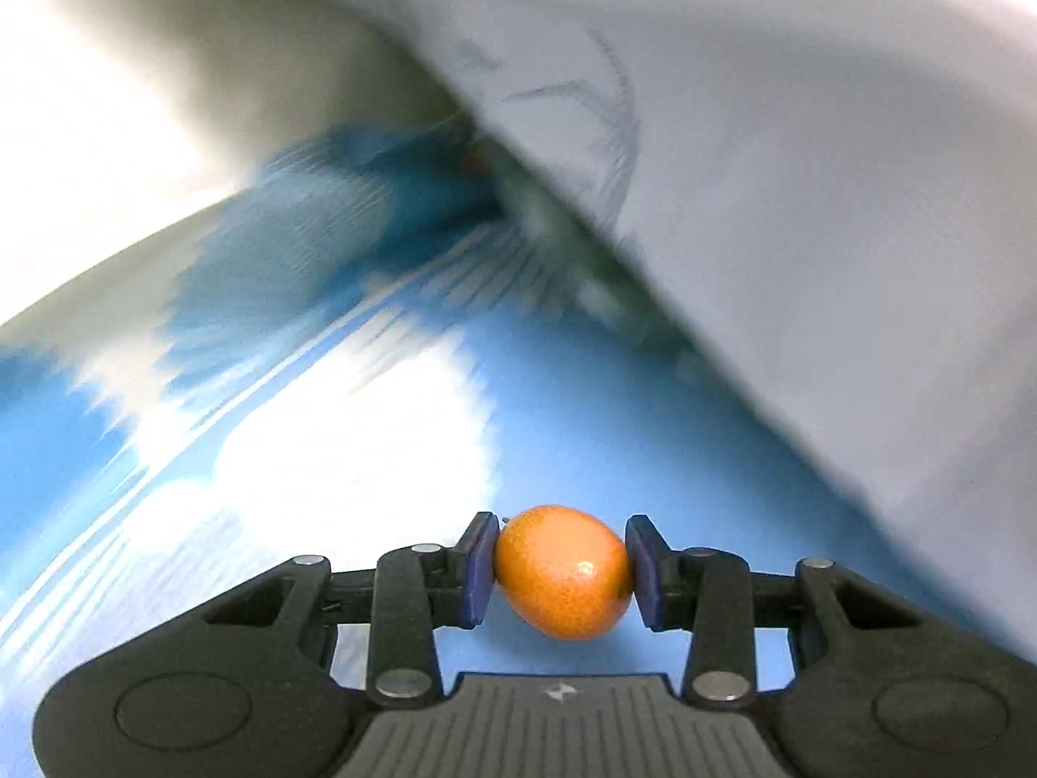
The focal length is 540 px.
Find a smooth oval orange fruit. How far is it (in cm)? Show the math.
Position in the image: (562, 567)
Endpoints: (506, 523), (619, 618)
Apparent size = √((619 − 506)² + (618 − 523)²) = 148 px
Physical size ≈ 3.3 cm
Distance = focal length × physical size / apparent size = 540 × 3.3 / 148 = 12.0 cm
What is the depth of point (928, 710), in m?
0.046
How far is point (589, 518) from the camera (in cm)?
12.2
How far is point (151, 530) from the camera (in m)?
0.123
